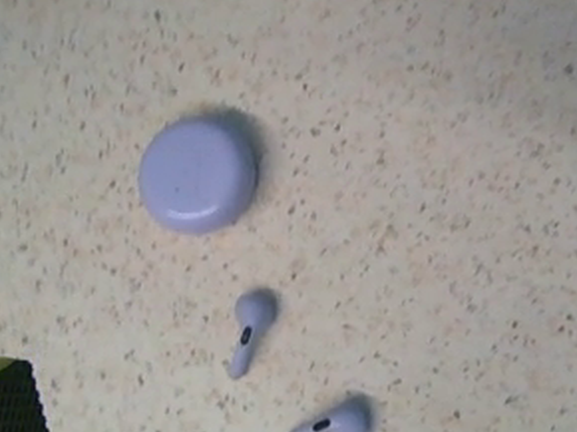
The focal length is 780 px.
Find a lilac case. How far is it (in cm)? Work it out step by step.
Position in the image: (199, 174)
Edge pixels: (140, 188), (258, 160)
Size in pixels = √((258 - 140)² + (188 - 160)²) = 121 px
Real size ≈ 5.0 cm
Depth = focal length × real size / size in pixels = 780 × 5.0 / 121 = 32.2 cm
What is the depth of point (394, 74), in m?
0.34
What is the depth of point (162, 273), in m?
0.33
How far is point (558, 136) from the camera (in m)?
0.32
